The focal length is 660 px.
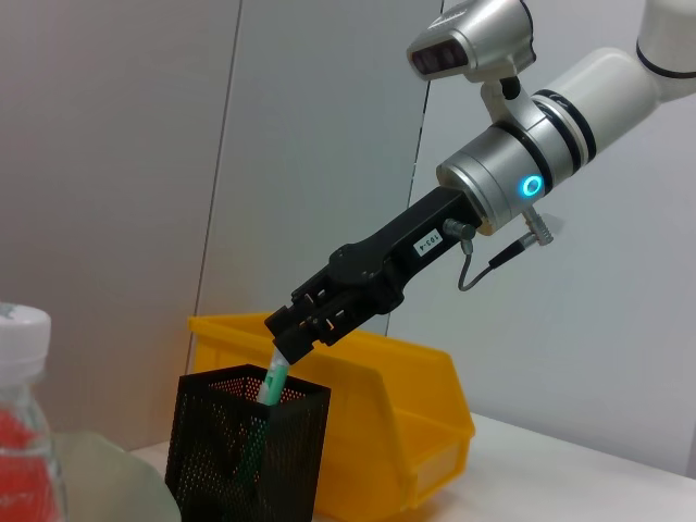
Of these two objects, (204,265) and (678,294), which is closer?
(204,265)

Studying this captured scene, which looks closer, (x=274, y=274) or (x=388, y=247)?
(x=388, y=247)

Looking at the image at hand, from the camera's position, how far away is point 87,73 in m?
0.47

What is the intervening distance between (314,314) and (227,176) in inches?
9.50

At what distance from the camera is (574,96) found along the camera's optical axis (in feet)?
1.41

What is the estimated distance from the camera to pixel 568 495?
0.64 meters

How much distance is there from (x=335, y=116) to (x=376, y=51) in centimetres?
11.5

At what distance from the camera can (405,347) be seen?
601 mm

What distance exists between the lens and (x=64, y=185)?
47.4cm

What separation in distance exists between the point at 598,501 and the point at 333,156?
449mm

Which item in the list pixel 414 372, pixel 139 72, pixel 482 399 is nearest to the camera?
pixel 139 72

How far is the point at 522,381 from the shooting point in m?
0.89

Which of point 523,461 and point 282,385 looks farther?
point 523,461

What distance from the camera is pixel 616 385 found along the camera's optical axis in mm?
835

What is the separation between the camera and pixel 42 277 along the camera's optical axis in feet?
1.55

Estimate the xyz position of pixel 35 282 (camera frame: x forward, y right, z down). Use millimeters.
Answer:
(469, -214, 13)

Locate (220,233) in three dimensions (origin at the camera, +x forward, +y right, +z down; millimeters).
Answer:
(619, -113, -28)

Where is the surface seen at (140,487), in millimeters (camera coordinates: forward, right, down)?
(401, -120, 135)

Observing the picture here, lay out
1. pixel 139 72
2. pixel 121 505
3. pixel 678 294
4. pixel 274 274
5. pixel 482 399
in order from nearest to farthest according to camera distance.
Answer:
1. pixel 121 505
2. pixel 139 72
3. pixel 274 274
4. pixel 678 294
5. pixel 482 399

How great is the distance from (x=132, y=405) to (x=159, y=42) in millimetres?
298

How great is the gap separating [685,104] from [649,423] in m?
0.39

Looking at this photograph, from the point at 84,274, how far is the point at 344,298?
0.698 ft

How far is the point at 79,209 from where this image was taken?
1.601 ft
